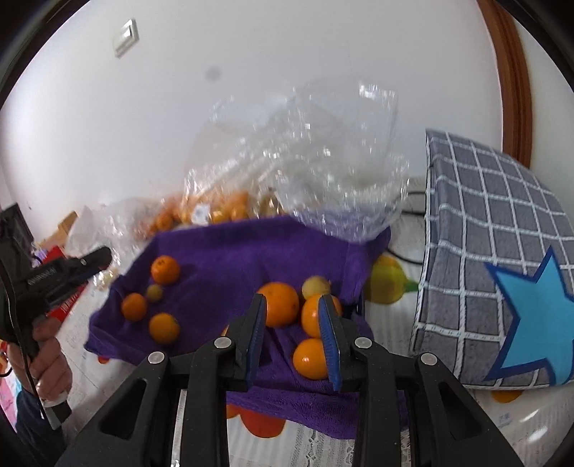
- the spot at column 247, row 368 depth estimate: 0.068 meters
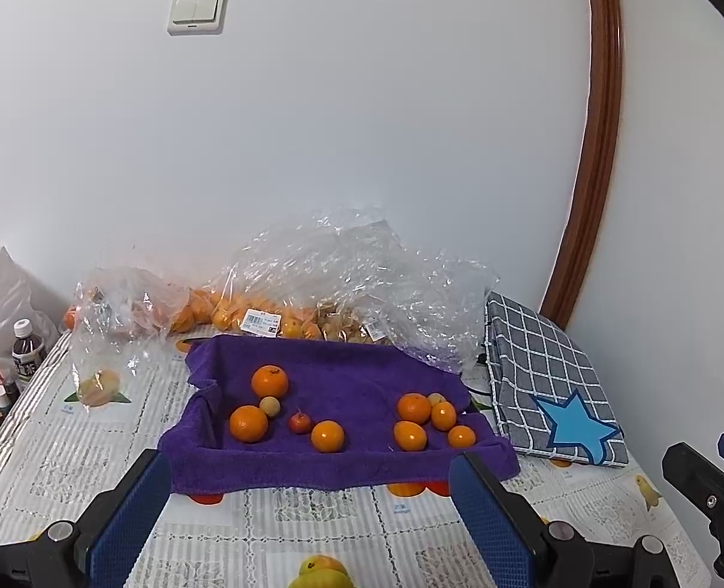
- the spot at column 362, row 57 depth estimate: 0.533 meters
